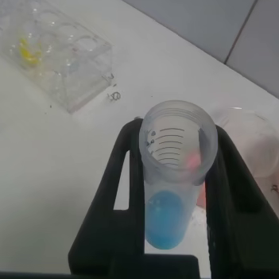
> Is it more than 12 cm from the camera to the spot at (x=51, y=269)? (Y/N)
Y
> Estimate how far from the lens the spot at (x=239, y=77) is.
44.0 cm
> The spot at (x=121, y=222) is how far from the camera?
7.7 cm
> Checking: how far is the spot at (x=23, y=239) from my camera right now?
27.4 cm
> Taking 90 cm as the threshold, is the spot at (x=95, y=84) beyond it from the camera? (Y/N)
N
